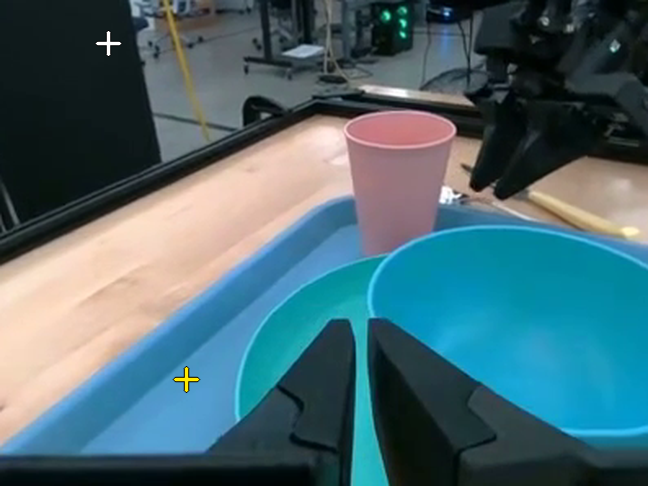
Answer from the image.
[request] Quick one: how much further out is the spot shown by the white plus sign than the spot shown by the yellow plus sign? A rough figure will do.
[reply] 2068 mm
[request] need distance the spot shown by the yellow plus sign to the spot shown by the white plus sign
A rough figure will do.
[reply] 2475 mm
